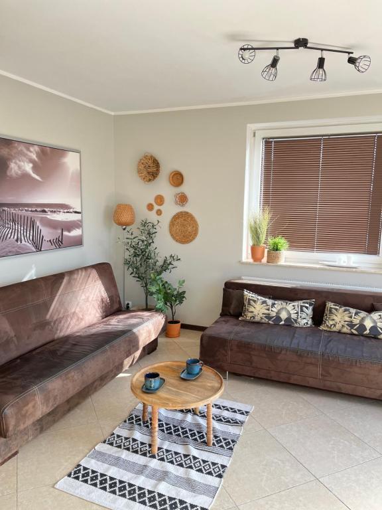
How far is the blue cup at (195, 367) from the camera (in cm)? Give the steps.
Edges: (185, 367), (202, 367)
Real span ≈ 10.9 cm
Span in the image = 202 - 185 = 17 px
Focal length ≈ 370 px
Depth = focal length × real span / span in the image = 370 × 10.9 / 17 = 237.2 cm
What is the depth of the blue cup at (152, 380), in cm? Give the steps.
Edges: (152, 371), (152, 390)
Real span ≈ 11.5 cm
Span in the image = 390 - 371 = 19 px
Depth = focal length × real span / span in the image = 370 × 11.5 / 19 = 223.9 cm
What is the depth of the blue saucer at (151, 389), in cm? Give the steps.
Edges: (141, 389), (165, 381)
Real span ≈ 15.2 cm
Span in the image = √((165 - 141)² + (389 - 381)²) = 25 px
Depth = focal length × real span / span in the image = 370 × 15.2 / 25 = 225.0 cm
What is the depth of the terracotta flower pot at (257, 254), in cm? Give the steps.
Edges: (258, 245), (258, 262)
Real span ≈ 18.3 cm
Span in the image = 262 - 245 = 17 px
Depth = focal length × real span / span in the image = 370 × 18.3 / 17 = 398.3 cm
